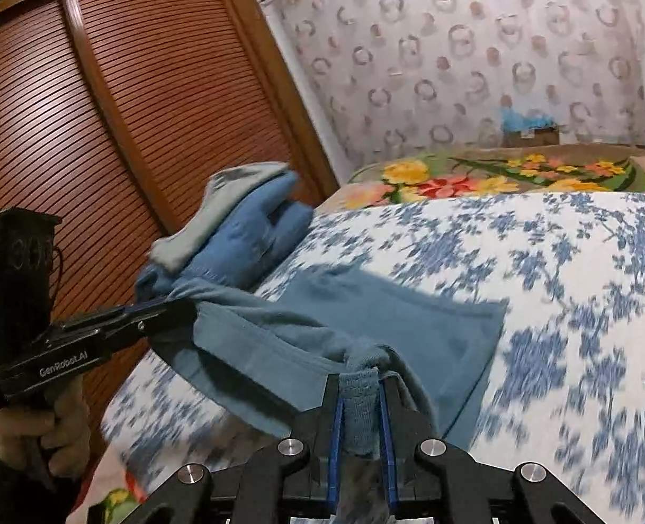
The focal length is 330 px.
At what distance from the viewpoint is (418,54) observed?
1756 mm

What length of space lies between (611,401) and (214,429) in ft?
1.112

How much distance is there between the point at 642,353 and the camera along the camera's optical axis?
158 mm

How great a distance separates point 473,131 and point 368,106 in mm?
732

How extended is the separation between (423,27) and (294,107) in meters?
1.020

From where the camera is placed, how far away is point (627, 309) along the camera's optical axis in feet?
0.635

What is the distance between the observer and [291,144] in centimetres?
143.2

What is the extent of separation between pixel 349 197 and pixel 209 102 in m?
0.678

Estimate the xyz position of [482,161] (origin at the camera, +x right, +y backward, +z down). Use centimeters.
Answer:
(64.4, -123.4, -43.4)

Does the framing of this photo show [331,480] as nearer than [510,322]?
Yes

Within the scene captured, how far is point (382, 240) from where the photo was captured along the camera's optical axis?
45.4 centimetres

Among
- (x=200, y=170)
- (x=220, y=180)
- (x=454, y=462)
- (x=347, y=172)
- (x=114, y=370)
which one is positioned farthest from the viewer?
(x=347, y=172)

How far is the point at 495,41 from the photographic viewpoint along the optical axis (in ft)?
4.796

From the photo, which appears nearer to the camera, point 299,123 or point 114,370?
point 114,370

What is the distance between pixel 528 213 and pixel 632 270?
6.37 inches

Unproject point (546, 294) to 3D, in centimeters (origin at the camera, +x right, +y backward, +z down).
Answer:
(20.1, -25.3, 2.4)

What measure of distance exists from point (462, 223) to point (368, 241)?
132 millimetres

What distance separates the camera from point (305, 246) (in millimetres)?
519

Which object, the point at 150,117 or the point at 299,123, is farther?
the point at 299,123

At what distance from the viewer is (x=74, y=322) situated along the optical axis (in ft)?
0.551

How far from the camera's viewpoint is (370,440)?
0.343 ft

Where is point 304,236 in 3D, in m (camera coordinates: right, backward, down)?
(-0.029, -0.538, -0.041)

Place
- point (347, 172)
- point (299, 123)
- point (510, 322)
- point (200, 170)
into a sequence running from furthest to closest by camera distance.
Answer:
point (347, 172) → point (299, 123) → point (200, 170) → point (510, 322)
